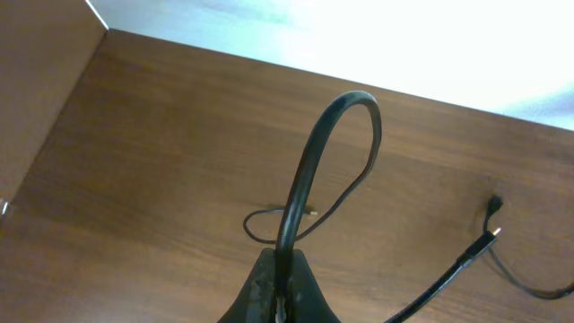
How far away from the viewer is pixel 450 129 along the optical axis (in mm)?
611

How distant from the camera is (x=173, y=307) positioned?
0.479 m

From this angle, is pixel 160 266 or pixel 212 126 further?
pixel 212 126

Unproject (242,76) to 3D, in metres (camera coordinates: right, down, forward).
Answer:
(-0.099, -0.186, 0.633)

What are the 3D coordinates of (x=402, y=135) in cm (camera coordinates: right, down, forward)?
(23.6, -5.5, 60.1)

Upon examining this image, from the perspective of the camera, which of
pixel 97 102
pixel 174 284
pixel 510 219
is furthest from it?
pixel 97 102

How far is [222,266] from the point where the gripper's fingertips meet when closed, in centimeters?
44.8

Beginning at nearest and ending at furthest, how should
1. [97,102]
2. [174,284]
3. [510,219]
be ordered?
[174,284]
[510,219]
[97,102]

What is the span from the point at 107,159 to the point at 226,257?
302 millimetres

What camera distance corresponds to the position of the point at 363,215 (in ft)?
1.781

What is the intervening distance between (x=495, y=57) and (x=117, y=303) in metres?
0.759

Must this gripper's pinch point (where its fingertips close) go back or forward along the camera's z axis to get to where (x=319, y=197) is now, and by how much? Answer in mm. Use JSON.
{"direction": "forward", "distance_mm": 456}

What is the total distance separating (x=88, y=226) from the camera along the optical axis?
1.693ft

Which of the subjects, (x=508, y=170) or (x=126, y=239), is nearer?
(x=126, y=239)

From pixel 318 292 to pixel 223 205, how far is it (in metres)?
0.491

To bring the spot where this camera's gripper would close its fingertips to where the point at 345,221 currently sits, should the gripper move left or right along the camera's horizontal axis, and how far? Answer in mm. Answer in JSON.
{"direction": "right", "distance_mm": 107}

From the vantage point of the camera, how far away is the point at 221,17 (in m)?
0.552

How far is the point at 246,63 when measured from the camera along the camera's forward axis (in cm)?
64.5

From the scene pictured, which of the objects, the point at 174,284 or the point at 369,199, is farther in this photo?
the point at 369,199

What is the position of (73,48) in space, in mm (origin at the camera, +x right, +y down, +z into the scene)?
(-434, -231, 581)

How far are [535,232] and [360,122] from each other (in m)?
0.391

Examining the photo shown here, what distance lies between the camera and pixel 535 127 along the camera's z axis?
0.621m

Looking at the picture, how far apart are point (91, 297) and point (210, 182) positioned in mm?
269

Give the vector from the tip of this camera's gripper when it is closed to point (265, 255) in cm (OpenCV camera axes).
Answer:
(-0.6, -0.6, -1.0)

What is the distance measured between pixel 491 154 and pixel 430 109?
152 mm

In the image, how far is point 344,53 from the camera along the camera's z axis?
0.565 meters

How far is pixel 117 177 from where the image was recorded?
1.798 ft
